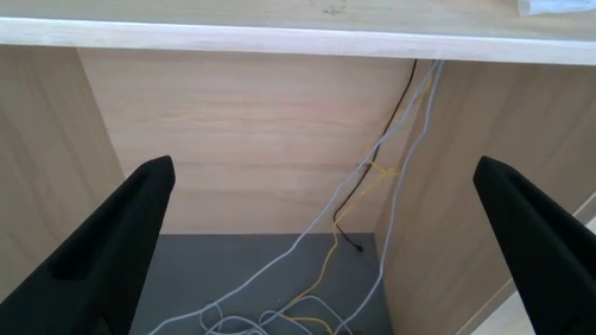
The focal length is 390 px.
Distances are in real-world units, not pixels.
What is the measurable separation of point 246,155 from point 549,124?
0.67 m

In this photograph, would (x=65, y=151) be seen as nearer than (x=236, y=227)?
Yes

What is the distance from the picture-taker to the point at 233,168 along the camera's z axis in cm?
103.0

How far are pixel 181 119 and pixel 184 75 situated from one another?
119 millimetres

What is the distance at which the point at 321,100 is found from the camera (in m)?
0.89

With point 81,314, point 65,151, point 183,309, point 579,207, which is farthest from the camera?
point 183,309

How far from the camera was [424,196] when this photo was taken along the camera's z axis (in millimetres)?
873

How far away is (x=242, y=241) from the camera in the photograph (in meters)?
1.22

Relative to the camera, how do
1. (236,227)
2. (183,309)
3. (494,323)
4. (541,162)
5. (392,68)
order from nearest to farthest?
1. (541,162)
2. (494,323)
3. (392,68)
4. (183,309)
5. (236,227)

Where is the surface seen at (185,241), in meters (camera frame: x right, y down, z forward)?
(-0.352, 0.234, 1.208)

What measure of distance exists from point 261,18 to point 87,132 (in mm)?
695

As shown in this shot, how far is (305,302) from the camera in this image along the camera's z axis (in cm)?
109.8

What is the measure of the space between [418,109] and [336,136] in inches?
7.99

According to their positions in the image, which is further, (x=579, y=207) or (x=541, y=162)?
(x=541, y=162)

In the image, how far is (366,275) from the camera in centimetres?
116.2

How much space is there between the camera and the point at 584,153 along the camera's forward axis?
0.46 m

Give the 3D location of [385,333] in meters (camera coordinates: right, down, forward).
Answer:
(0.240, 0.461, 1.059)

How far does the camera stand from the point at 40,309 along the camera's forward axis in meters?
0.07

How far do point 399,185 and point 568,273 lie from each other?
0.96m

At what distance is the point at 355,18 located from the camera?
0.931ft

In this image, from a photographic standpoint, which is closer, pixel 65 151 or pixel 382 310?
pixel 65 151

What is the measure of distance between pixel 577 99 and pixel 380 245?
2.538 ft

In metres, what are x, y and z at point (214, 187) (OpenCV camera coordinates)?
(-0.234, 0.057, 1.080)
